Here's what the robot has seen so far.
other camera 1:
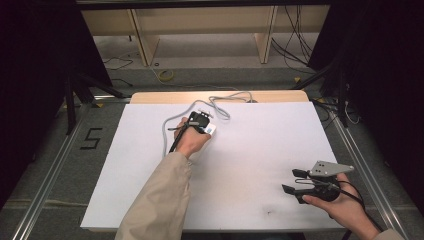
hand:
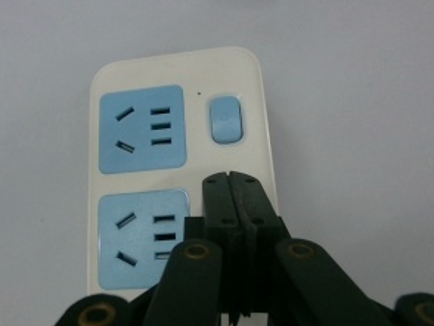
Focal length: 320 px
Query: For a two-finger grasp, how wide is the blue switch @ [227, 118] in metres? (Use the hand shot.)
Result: Maybe 0.012 metres.
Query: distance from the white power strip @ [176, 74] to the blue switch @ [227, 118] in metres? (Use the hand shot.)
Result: Straight line: 0.029 metres.
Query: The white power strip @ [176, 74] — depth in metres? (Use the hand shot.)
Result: Approximately 0.128 metres.
